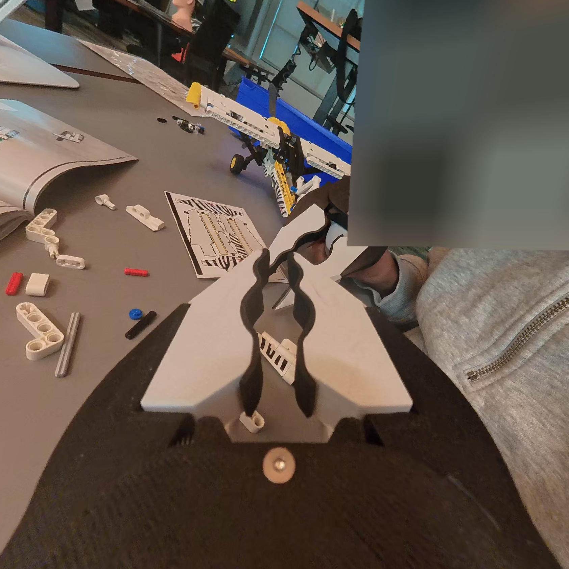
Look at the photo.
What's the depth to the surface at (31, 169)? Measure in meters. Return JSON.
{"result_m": 0.190}
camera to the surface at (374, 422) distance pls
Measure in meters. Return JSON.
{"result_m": 0.062}
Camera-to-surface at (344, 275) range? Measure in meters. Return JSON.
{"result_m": 0.237}
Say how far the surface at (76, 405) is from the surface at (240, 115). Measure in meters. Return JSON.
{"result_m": 0.364}
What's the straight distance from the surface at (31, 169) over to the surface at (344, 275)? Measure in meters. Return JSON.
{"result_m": 0.246}
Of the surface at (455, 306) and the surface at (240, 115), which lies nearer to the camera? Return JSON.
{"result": "surface at (455, 306)"}
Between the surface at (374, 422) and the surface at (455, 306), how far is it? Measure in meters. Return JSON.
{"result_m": 0.235}
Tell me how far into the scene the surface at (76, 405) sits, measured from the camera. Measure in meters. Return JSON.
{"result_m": 0.133}
